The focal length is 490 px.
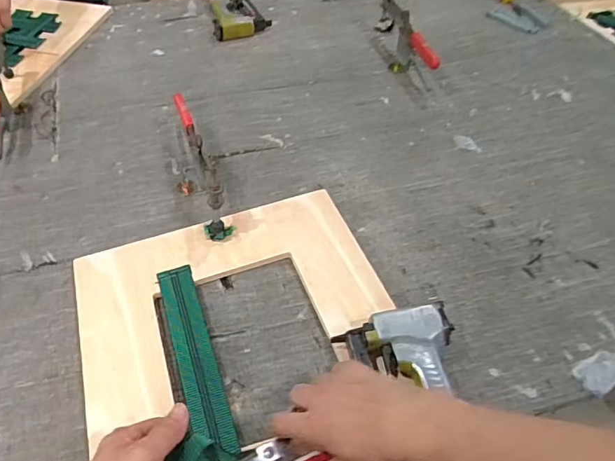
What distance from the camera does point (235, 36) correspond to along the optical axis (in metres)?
1.119

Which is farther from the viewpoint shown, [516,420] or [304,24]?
[304,24]

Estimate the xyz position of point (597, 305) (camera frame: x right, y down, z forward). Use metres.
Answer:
(0.379, 0.097, 0.702)

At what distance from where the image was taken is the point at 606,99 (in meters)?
1.009

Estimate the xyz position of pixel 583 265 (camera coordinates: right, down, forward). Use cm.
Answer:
(38.6, 4.8, 74.4)

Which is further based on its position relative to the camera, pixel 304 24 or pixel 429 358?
pixel 304 24

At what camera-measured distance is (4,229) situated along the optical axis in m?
0.733

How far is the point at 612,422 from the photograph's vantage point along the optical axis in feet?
3.866

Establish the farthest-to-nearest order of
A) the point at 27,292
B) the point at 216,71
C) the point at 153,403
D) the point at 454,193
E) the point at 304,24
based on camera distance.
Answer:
1. the point at 304,24
2. the point at 216,71
3. the point at 454,193
4. the point at 27,292
5. the point at 153,403

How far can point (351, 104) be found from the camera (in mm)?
981

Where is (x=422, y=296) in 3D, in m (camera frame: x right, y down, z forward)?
(0.155, 0.089, 0.700)

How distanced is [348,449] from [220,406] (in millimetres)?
174

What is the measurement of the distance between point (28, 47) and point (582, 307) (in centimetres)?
117.3

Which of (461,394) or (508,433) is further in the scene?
(461,394)

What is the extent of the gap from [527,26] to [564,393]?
2.967 feet

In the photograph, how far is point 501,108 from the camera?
99.4 centimetres

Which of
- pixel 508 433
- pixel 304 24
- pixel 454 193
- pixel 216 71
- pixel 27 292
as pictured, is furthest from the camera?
pixel 304 24

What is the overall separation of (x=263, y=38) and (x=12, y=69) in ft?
1.857

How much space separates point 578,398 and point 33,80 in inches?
43.18

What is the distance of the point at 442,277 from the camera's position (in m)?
0.723

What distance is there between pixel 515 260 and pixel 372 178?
0.248 m

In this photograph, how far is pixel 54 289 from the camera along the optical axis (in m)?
0.673

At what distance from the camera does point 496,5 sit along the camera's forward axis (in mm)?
1249
